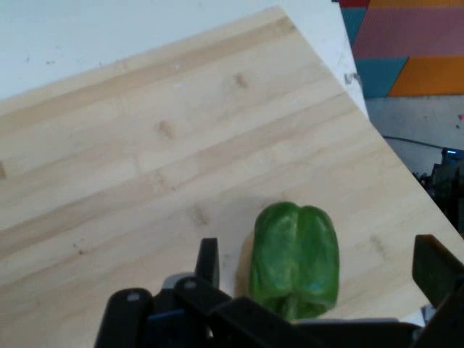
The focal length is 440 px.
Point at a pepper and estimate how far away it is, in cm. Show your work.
Location: (296, 259)
Endpoints: (250, 257), (339, 266)
Size in the image = sqrt((339 - 250)^2 + (266 - 257)^2) = 89 px
True size ≈ 6.3 cm
Depth = focal length * true size / size in the image = 440 * 6.3 / 89 = 31.1 cm
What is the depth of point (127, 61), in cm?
47.1
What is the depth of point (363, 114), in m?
0.448
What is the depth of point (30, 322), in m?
0.343
